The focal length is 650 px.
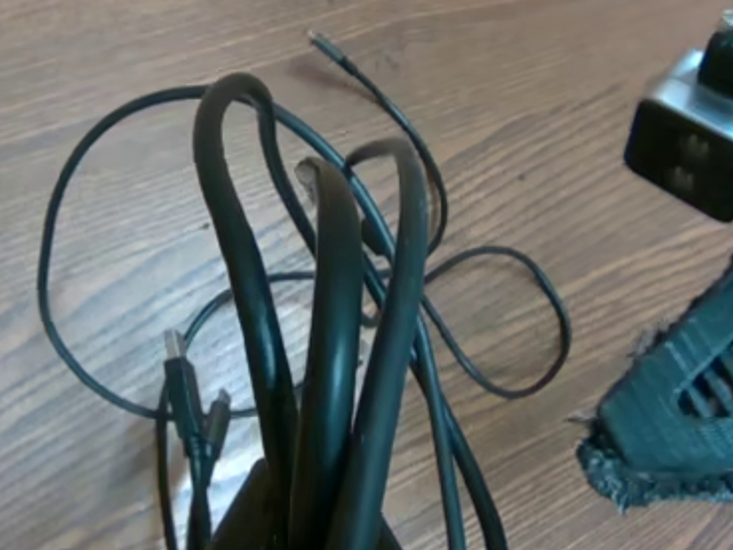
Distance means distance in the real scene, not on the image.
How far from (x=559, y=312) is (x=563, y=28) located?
0.237 m

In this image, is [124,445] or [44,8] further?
[44,8]

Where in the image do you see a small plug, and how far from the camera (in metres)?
[187,400], 0.335 metres

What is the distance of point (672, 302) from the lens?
1.509ft

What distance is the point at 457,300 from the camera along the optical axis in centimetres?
40.8

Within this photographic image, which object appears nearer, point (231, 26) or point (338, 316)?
point (338, 316)

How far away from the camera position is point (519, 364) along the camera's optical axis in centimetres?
40.7

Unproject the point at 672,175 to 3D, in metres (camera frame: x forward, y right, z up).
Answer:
(0.217, 0.099, 0.032)

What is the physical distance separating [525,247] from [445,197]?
0.205 feet

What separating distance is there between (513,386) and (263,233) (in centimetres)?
17.7

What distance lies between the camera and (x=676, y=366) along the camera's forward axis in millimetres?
142

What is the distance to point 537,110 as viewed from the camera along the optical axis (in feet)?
1.577

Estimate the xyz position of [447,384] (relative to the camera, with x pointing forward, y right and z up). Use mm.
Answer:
(387, 47, -64)

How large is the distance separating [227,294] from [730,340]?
27.1cm

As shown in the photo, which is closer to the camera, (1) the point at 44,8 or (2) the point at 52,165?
(2) the point at 52,165

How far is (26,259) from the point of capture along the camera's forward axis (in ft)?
1.092

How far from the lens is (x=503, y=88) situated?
47.7 cm

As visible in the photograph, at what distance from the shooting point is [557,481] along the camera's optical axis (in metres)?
0.389
